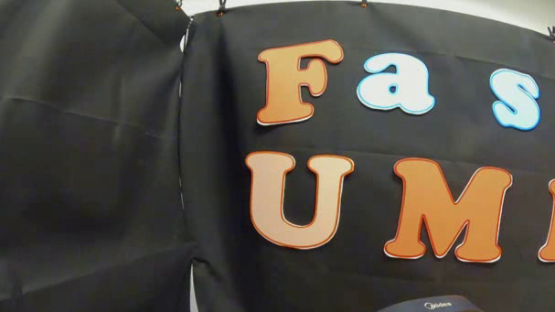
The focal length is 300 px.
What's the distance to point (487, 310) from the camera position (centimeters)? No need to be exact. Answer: 58 cm
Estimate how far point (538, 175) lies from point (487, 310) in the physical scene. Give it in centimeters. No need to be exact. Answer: 50 cm
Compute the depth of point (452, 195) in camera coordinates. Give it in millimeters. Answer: 690 mm
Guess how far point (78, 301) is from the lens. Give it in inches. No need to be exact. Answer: 18 in
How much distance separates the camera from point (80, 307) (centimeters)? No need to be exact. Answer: 47 cm
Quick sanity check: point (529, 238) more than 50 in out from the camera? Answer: no
